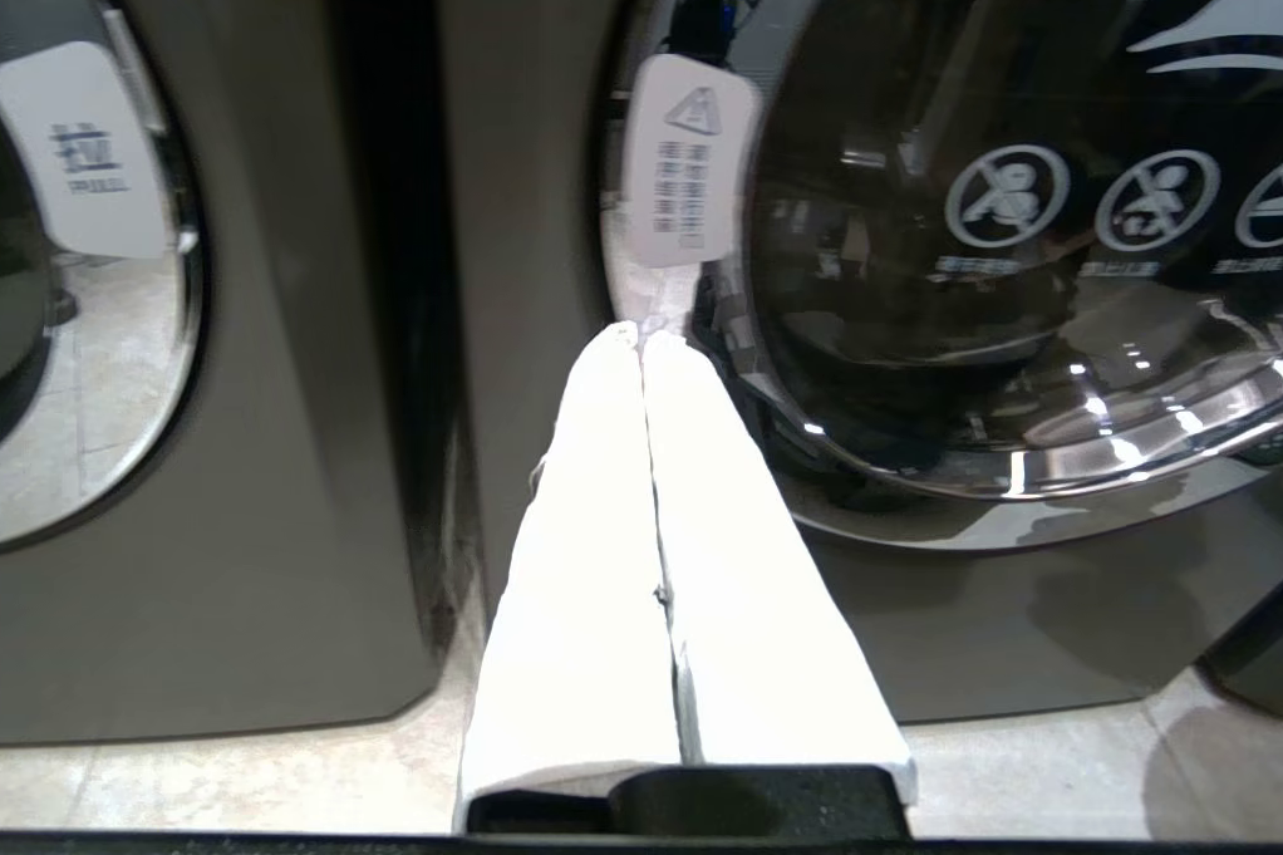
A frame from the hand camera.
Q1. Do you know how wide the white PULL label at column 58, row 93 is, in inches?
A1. 2.3

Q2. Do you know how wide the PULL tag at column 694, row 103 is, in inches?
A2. 2.1

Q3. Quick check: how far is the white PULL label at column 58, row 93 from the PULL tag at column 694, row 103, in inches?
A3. 10.4

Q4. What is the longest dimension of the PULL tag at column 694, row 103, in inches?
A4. 3.6

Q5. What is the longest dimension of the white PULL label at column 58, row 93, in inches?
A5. 3.7

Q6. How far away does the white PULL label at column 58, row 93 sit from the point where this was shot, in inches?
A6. 13.4

